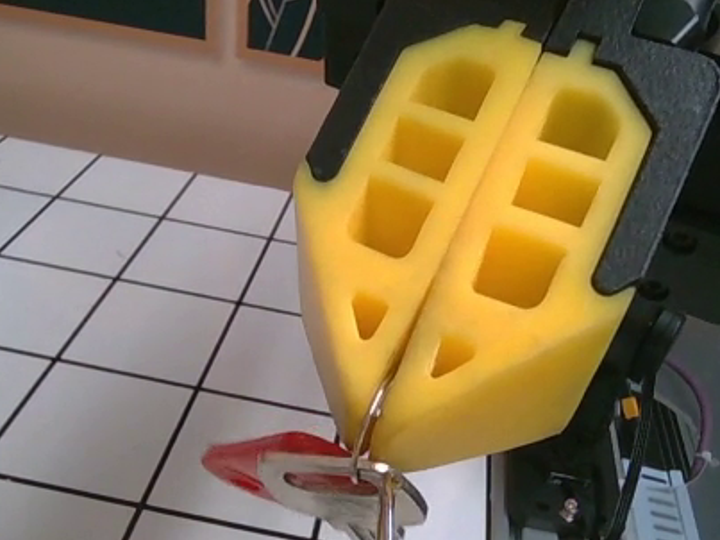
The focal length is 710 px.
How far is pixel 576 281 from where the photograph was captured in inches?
3.70

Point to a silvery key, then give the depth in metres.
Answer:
(343, 480), 0.099 metres

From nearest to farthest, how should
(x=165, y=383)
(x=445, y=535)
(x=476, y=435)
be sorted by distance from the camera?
(x=476, y=435), (x=445, y=535), (x=165, y=383)

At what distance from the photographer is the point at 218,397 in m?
0.47

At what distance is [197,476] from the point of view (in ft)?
1.35

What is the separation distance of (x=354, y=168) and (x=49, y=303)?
0.48 metres

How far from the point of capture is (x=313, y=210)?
10.2 centimetres

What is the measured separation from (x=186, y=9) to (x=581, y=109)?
676mm

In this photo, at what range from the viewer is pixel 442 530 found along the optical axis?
40.2 centimetres

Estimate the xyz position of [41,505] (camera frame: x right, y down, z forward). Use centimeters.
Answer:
(-17.7, 13.1, 38.2)

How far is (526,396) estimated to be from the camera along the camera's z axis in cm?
9.8

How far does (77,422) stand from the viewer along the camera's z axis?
435mm

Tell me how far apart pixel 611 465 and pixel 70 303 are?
0.40 m

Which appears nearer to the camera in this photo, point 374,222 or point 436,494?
point 374,222

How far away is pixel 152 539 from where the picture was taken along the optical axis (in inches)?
14.72

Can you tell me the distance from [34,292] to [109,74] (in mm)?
309

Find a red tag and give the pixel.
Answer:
[254, 455]

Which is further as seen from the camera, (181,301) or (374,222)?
(181,301)

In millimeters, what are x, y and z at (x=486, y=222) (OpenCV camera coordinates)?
(18, -6, 99)
